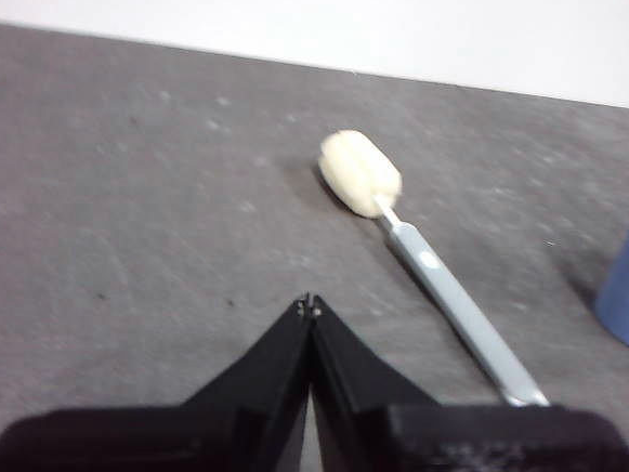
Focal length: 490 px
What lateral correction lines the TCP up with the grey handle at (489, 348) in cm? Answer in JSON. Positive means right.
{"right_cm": 11.0}
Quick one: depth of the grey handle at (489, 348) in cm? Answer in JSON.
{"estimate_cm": 30.0}
